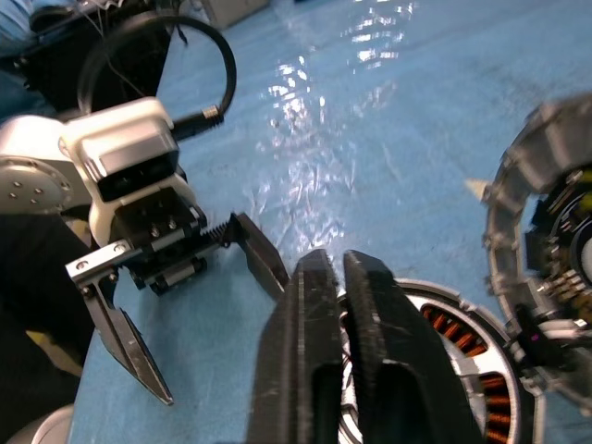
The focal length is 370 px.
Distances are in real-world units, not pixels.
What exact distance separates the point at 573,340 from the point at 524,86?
26.3cm

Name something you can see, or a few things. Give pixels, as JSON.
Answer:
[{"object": "housing", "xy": [454, 356]}]

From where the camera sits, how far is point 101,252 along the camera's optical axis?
0.641 ft

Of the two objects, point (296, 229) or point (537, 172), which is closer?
point (537, 172)

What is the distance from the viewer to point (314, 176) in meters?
0.290

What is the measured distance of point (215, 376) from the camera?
0.632 ft

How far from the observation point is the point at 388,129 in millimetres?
309

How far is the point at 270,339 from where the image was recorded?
70mm

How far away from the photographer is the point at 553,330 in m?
0.111

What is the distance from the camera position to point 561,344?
0.109 meters

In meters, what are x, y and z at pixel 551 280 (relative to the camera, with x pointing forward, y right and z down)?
(0.113, 0.081, 0.018)

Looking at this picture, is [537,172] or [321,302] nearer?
[321,302]

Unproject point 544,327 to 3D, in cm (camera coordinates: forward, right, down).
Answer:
(11.3, 7.9, 3.3)

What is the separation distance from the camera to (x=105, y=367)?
21.8 centimetres

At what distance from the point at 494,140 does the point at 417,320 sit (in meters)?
0.239

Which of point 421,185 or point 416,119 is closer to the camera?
point 421,185

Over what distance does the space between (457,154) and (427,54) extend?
0.593 ft

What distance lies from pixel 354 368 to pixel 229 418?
129 mm
